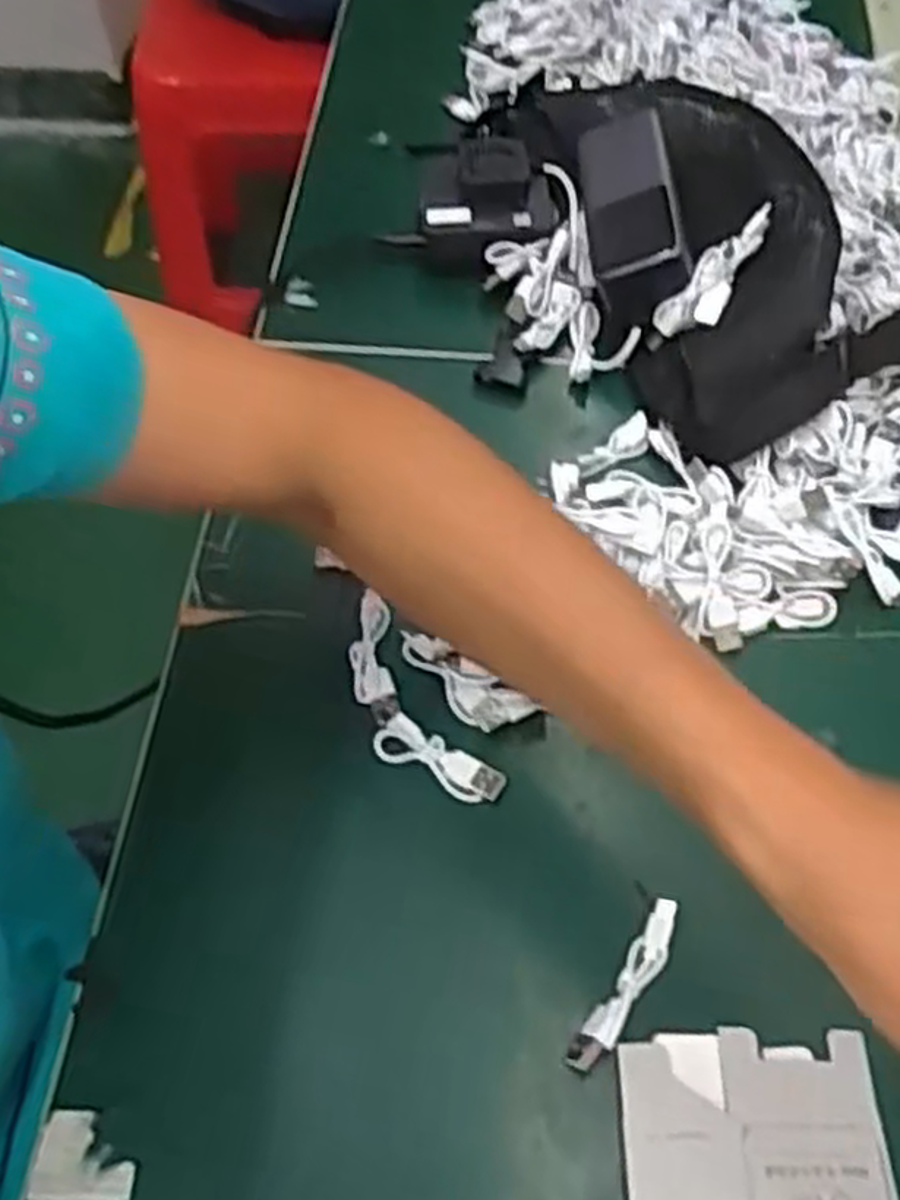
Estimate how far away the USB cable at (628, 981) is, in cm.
45.3
